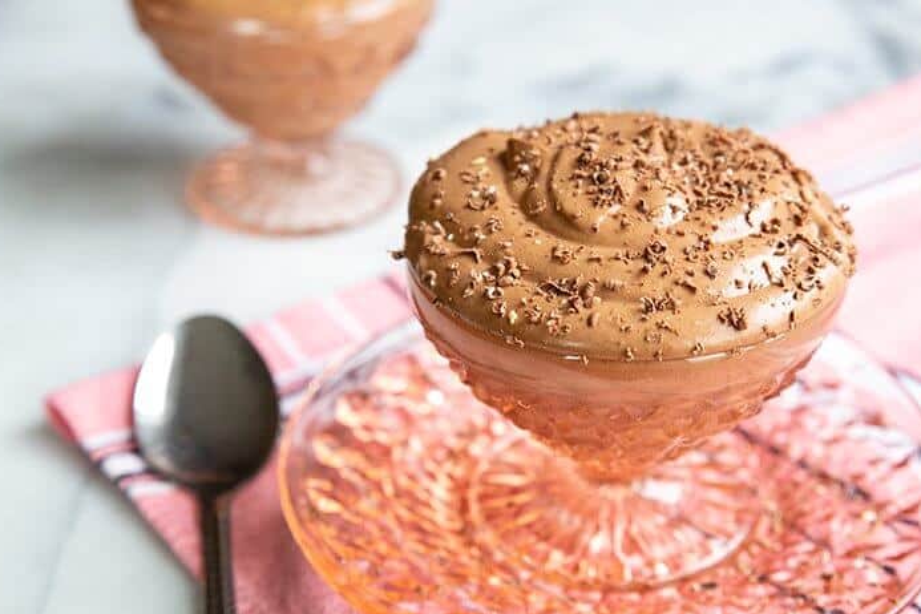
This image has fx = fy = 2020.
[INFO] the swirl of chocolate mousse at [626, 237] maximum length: 3.6 inches
